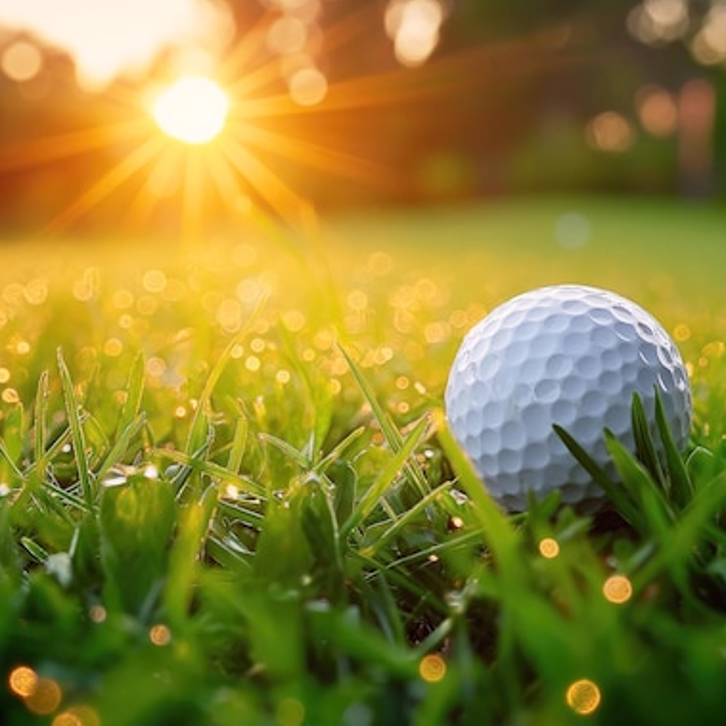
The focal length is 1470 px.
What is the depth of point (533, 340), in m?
0.269
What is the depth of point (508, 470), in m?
0.254
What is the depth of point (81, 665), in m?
0.192
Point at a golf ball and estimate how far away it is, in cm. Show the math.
Position in the image: (560, 387)
Edge pixels: (460, 443), (665, 332)
Size in pixels = √((665 - 460)² + (443 - 332)²) = 233 px
Actual size ≈ 4.2 cm
Depth = focal length × actual size / size in pixels = 1470 × 4.2 / 233 = 26.5 cm
